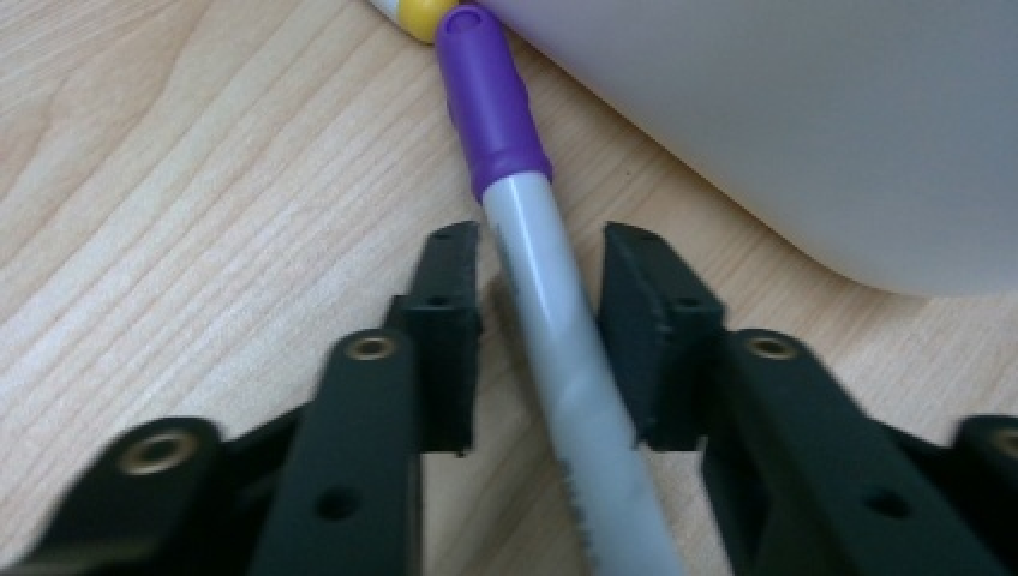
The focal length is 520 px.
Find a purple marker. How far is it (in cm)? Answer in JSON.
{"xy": [623, 526], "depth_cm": 7.9}
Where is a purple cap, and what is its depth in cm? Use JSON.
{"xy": [486, 90], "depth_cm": 10.0}
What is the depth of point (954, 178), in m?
0.070
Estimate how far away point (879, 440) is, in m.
0.057
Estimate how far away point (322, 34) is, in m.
0.132
